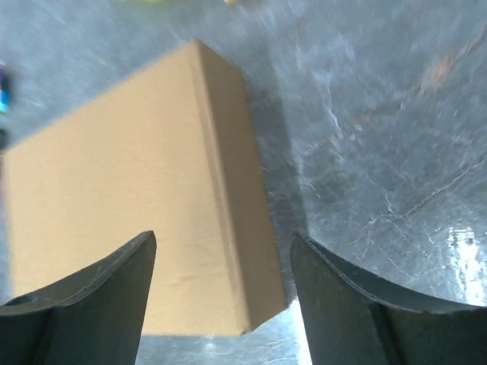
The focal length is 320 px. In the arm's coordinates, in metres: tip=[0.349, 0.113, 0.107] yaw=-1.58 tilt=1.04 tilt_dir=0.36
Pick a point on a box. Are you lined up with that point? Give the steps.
Box: at (158, 157)
Where the gripper would land if lowered vertically: (291, 230)
Gap right in the image: about -0.067 m
Gap up in the image: about 0.050 m
Image right, in the arm's axes = (cos(yaw), sin(yaw)) = (cos(-1.58), sin(-1.58)) = (-0.009, -1.000)
Image up, in the arm's axes = (-sin(yaw), cos(yaw)) = (1.000, -0.009)
Move = gap right * image right + gap up * image up = -0.067 * (-0.009, -1.000) + 0.050 * (1.000, -0.009) = (0.051, 0.067) m
New position = tip + move = (0.349, 0.113) + (0.051, 0.067) = (0.400, 0.180) m
Distance to move = sqrt(0.051^2 + 0.067^2) = 0.084 m
Lined up (within 0.02 m)? 0.084 >= 0.02, so no
